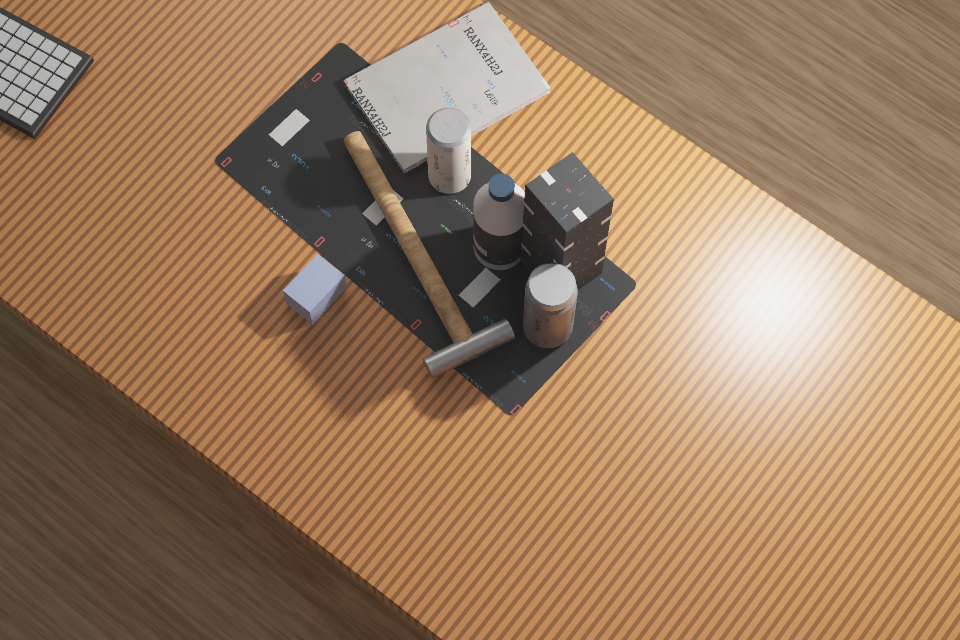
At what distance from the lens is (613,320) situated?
88.28 inches

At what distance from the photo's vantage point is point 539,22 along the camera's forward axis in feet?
10.264

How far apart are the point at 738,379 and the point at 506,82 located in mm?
479

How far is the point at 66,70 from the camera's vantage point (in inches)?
92.36

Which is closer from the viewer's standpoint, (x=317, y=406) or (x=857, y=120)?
(x=317, y=406)

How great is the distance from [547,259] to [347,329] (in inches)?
10.25

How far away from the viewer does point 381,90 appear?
7.681 feet

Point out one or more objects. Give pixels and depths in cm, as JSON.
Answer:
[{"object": "jar", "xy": [549, 305], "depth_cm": 210.6}, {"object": "hammer", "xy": [426, 271], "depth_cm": 223.6}]

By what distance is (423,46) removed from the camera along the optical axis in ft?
7.758

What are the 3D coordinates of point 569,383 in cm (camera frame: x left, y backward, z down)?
(-10.6, -221.3, 7.6)

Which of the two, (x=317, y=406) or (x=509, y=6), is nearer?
(x=317, y=406)

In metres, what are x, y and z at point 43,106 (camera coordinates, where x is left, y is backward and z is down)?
(0.546, -2.327, -0.267)

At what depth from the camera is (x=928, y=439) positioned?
218.8 cm

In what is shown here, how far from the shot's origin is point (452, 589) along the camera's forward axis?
2.121 meters

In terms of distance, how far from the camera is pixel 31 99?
2.331 meters

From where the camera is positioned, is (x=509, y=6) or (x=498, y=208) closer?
(x=498, y=208)

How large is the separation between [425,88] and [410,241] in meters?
0.218

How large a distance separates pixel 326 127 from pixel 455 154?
0.218 metres
